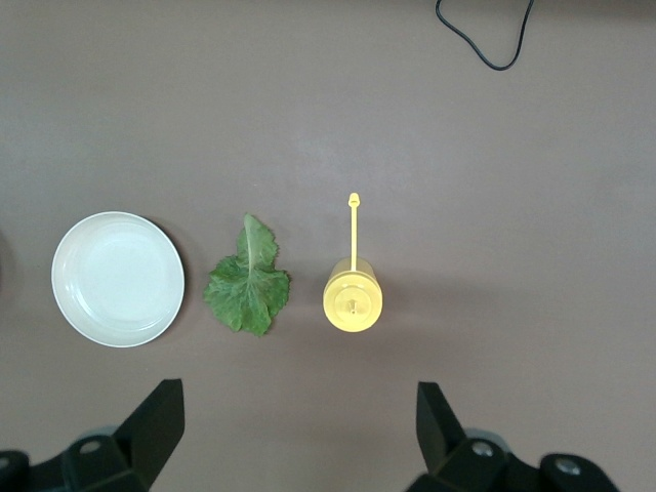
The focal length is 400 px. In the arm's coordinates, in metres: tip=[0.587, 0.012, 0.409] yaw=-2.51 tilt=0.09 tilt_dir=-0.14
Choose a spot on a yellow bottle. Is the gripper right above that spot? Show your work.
Yellow bottle: at (352, 292)
Going straight down, the gripper lands at: (333, 292)
Gap right in the image ≈ 0.019 m
Gap up in the image ≈ -0.001 m
Image right, in the arm's axes = (cos(yaw), sin(yaw)) = (cos(-2.51), sin(-2.51)) = (-0.807, -0.590)
Image up, in the arm's axes = (-sin(yaw), cos(yaw)) = (0.590, -0.807)
Move = gap right · image right + gap up · image up = 0.019 · (-0.807, -0.590) + (-0.001) · (0.590, -0.807) = (-0.016, -0.010) m
Target = tip + move = (0.587, 0.012) + (-0.016, -0.010) = (0.571, 0.002) m
Length of the move = √((-0.016)² + (-0.010)²) = 0.019 m
Lined up (within 0.02 m)? 0.019 < 0.02, so yes
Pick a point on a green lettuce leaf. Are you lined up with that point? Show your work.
Green lettuce leaf: at (247, 291)
Going straight down, the gripper lands at: (333, 292)
Gap right in the image ≈ -0.129 m
Gap up in the image ≈ -0.024 m
Image right, in the arm's axes = (cos(yaw), sin(yaw)) = (cos(-2.51), sin(-2.51)) = (-0.807, -0.590)
Image up, in the arm's axes = (-sin(yaw), cos(yaw)) = (0.590, -0.807)
Move = gap right · image right + gap up · image up = -0.129 · (-0.807, -0.590) + (-0.024) · (0.590, -0.807) = (0.090, 0.095) m
Target = tip + move = (0.587, 0.012) + (0.090, 0.095) = (0.677, 0.107) m
Length of the move = √(0.090² + 0.095²) = 0.131 m
Lined up (within 0.02 m)? 0.131 ≥ 0.02, so no
